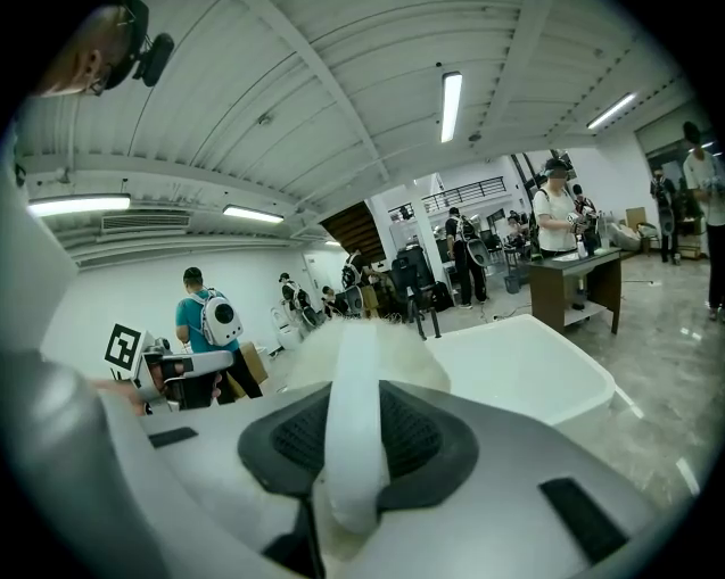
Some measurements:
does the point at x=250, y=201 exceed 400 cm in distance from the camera No
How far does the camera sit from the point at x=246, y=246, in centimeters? Around 329.8 cm.
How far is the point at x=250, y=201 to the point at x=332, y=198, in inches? 66.2 in or so.
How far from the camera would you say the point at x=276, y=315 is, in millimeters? The camera is 3638 mm from the point at x=276, y=315.
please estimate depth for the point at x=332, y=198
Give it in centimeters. The point at x=332, y=198 sits about 349.3 cm away.
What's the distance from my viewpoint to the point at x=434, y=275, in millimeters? It's roughly 3222 mm from the lens.
